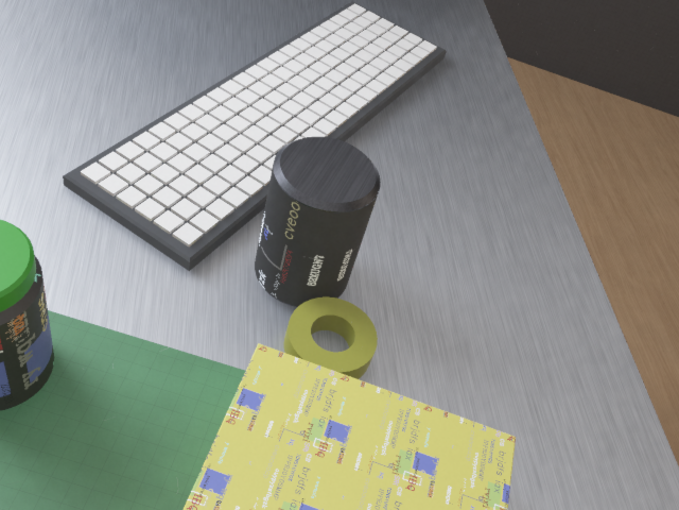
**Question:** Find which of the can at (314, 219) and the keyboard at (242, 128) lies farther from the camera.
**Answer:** the keyboard

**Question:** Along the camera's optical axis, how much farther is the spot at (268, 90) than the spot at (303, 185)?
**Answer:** 218 mm

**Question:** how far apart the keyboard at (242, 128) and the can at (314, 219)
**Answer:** 206 mm

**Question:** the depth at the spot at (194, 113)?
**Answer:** 639 mm

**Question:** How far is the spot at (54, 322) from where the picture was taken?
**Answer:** 486 mm

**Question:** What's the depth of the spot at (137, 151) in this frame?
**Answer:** 590 mm

